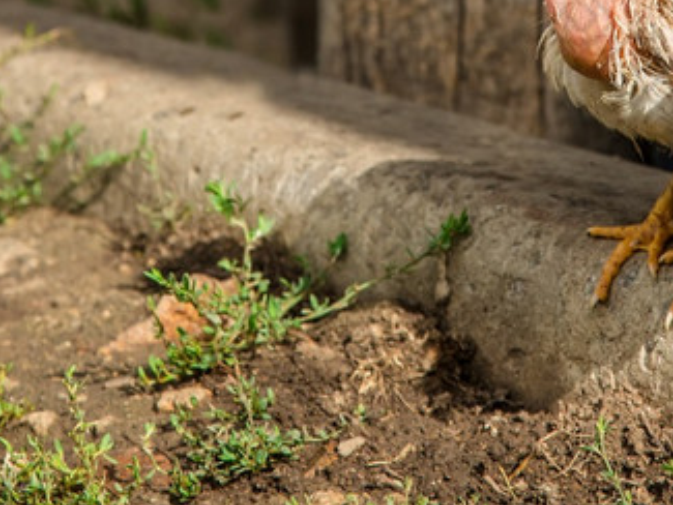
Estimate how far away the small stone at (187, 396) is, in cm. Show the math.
Edge pixels: (155, 405), (211, 390)
Actual size: about 12.7 cm
Size in the image = sqrt((211 - 155)^2 + (405 - 390)^2) = 58 px
Focal length: about 1790 px
Depth = focal length * actual size / size in the image = 1790 * 12.7 / 58 = 391.9 cm
